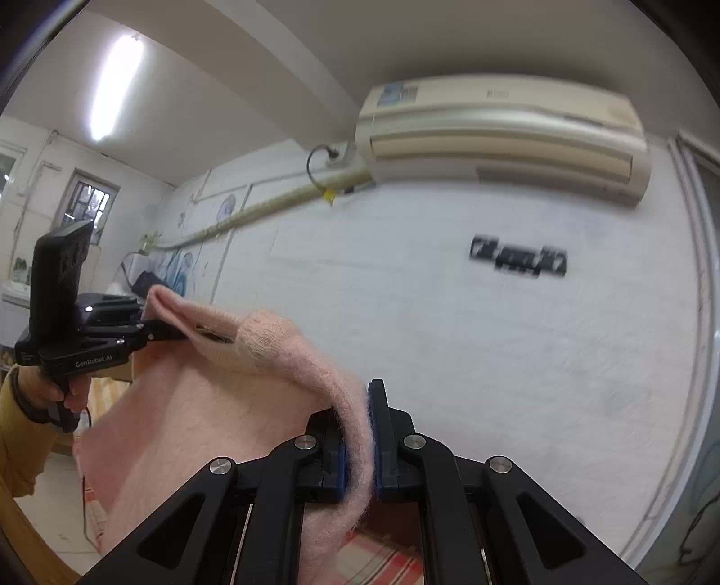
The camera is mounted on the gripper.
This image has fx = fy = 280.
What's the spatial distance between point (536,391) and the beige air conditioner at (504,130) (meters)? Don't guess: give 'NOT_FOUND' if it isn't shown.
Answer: approximately 0.591 m
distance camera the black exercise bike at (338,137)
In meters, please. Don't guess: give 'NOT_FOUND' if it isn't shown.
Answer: NOT_FOUND
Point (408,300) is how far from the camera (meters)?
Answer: approximately 0.688 m
